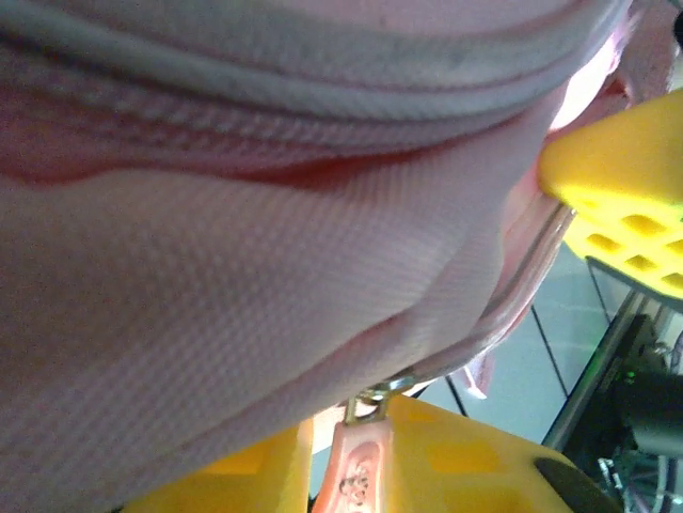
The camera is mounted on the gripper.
- Camera distance of point 349,477?
- 8.9 cm
- Camera distance of point 572,437?
- 29.8 cm
- Camera distance of point 490,362?
- 25.4 cm
- Camera distance of point 343,491?
- 9.0 cm
- Camera distance of point 376,401?
- 8.7 cm
- Camera distance of point 617,326?
- 37.0 cm
- Let me check the distance from point 617,326 to point 664,124.
- 32.8 cm
- Judge whether point 664,124 lies more than 4.8 cm away from the camera. Answer yes or no.
- Yes
